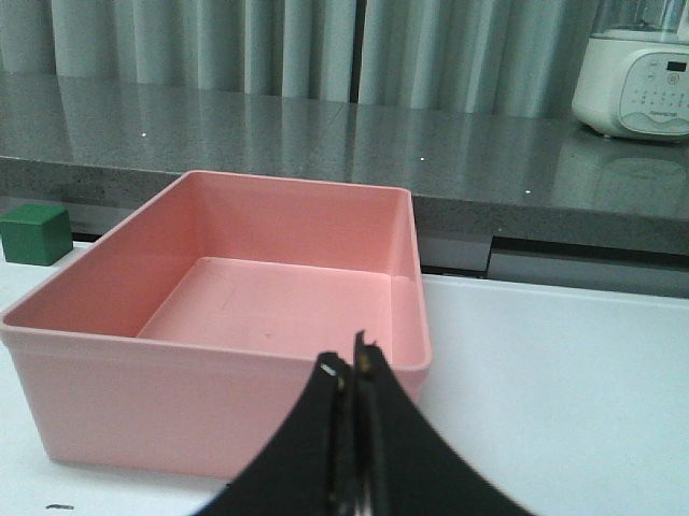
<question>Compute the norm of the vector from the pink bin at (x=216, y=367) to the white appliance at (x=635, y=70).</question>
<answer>0.852 meters.</answer>
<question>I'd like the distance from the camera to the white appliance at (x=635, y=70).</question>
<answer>0.851 meters.</answer>
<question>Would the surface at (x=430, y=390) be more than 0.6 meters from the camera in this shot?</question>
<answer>Nope.</answer>
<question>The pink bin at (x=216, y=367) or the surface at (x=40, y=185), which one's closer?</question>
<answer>The pink bin at (x=216, y=367).</answer>
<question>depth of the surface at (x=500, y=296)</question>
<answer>0.569 meters.</answer>
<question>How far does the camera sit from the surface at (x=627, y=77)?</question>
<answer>0.858 meters.</answer>
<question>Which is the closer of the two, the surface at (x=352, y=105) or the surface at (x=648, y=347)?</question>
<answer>The surface at (x=648, y=347).</answer>
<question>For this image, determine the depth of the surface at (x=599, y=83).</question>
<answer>0.914 meters.</answer>
